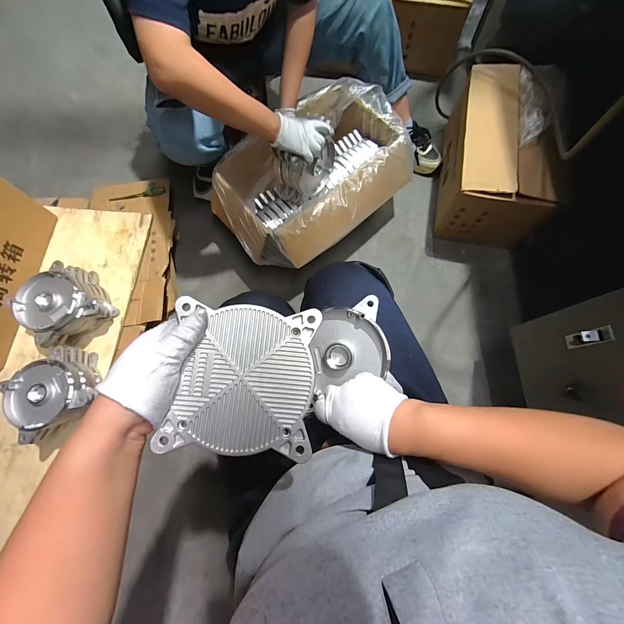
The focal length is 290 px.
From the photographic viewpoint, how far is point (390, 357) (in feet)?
1.293

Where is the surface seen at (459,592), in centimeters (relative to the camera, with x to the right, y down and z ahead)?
(8.4, 16.0, 16.3)

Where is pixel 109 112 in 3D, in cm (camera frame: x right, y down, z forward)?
(-74.7, -73.4, 105.2)

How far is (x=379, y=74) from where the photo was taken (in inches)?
28.79

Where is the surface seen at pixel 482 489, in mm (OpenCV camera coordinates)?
(130, 135, 217)

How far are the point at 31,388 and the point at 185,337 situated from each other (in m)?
0.555

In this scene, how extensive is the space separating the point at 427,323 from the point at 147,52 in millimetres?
798

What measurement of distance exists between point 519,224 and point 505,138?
7.95 inches

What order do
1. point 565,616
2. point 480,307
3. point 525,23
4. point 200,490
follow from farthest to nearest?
point 525,23, point 480,307, point 200,490, point 565,616

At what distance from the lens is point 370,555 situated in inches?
7.38

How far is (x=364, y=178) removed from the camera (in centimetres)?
68.2

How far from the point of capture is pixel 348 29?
26.10 inches

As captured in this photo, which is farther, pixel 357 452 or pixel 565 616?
pixel 357 452

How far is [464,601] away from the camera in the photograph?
0.160 meters

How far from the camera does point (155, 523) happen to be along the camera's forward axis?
69.8cm

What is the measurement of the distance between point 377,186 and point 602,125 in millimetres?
405

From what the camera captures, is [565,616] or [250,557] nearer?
[565,616]

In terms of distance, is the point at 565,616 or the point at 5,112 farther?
the point at 5,112

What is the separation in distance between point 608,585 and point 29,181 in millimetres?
1427

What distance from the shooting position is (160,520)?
2.299ft

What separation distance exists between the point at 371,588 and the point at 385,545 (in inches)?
1.03

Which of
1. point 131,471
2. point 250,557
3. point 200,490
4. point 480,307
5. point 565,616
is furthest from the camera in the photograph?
point 480,307

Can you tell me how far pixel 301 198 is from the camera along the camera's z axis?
27.79 inches
